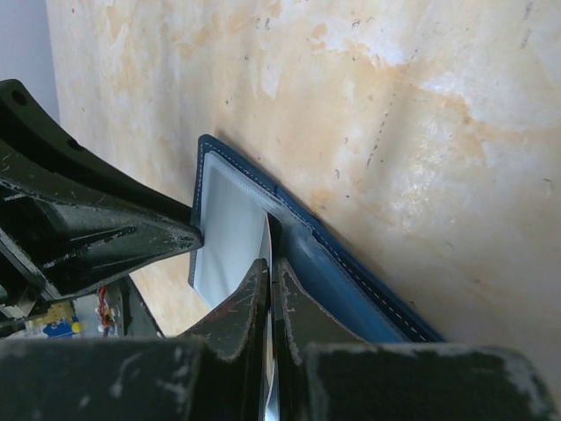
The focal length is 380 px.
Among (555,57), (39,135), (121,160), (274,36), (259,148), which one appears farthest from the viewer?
(121,160)

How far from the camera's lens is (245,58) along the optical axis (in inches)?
6.48

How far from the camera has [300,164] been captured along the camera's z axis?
0.15m

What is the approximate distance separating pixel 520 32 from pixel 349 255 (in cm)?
8.0

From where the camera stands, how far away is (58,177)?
17.4cm

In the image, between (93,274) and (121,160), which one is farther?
(121,160)

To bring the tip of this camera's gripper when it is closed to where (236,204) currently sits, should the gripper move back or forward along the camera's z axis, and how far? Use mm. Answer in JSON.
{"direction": "forward", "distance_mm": 33}

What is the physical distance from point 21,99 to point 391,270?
19.3 centimetres

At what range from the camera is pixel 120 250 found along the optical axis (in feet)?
0.65

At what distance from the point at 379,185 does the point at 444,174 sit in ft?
0.07

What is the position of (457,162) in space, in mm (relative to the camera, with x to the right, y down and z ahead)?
(45, -12, 97)

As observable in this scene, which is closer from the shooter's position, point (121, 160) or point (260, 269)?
point (260, 269)

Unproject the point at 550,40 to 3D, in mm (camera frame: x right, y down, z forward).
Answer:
(56, -35, 77)

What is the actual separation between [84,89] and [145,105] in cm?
20.2

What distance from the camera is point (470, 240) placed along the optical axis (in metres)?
0.10

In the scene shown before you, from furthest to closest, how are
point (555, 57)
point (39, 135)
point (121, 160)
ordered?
1. point (121, 160)
2. point (39, 135)
3. point (555, 57)

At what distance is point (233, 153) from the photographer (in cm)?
18.0

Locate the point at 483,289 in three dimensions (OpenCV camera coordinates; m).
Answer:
(0.052, 0.020, 0.097)

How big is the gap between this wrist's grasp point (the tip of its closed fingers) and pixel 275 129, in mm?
55

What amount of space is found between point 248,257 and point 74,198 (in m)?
0.08

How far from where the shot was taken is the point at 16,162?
0.17 metres

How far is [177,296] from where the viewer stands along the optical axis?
0.29 metres

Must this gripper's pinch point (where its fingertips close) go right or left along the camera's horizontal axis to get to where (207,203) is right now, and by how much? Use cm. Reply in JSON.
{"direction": "left", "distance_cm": 3.6}

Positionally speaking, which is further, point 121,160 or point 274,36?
point 121,160

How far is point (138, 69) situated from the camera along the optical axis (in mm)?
275

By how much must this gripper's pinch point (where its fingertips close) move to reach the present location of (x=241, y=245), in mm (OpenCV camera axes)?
(-16, -5, 36)

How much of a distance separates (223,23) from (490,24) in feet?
0.40
